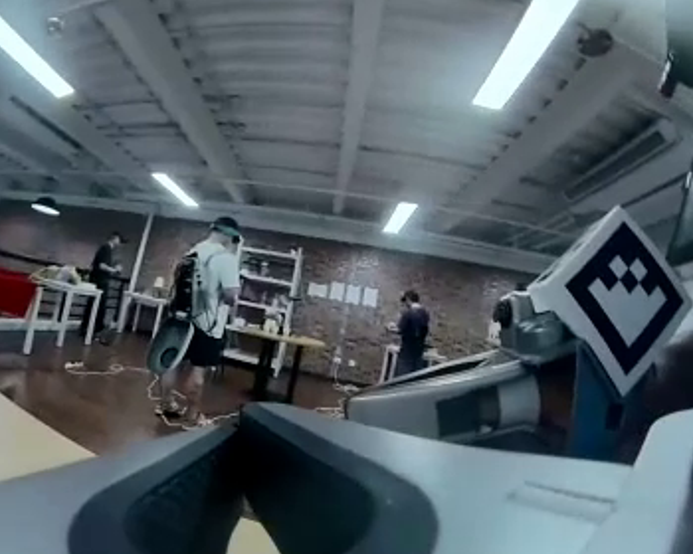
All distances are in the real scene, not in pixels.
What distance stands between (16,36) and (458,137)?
13.071 ft

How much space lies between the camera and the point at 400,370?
13.861ft

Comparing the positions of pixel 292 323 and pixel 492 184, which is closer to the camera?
pixel 492 184

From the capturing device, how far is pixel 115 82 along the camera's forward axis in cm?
213.4

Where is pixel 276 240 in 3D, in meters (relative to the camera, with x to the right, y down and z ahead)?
(-1.230, -0.660, 5.235)

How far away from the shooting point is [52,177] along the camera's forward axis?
11.391 ft

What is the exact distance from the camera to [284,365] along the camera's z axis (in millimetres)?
4942

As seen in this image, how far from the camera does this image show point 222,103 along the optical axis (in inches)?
105.53

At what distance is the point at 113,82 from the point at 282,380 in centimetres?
439.3

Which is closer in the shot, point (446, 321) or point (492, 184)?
point (492, 184)

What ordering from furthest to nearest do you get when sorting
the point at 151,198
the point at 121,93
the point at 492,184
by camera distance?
1. the point at 151,198
2. the point at 492,184
3. the point at 121,93

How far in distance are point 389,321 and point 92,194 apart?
599.2cm

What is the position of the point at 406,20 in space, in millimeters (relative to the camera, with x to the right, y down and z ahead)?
(542, -1722, 1744)

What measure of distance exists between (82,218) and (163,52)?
14.172 ft

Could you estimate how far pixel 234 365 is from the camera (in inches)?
172.74

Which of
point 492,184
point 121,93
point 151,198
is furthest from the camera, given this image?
point 151,198

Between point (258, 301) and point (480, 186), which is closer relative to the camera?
point (480, 186)

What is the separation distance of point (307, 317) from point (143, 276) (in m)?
3.110

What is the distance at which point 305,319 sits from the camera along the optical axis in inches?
201.57

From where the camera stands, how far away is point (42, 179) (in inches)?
133.21

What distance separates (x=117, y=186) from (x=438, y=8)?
17.871 feet

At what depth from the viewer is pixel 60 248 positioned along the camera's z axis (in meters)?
3.816

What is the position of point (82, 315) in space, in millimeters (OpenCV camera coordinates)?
(-4063, 699, 3461)
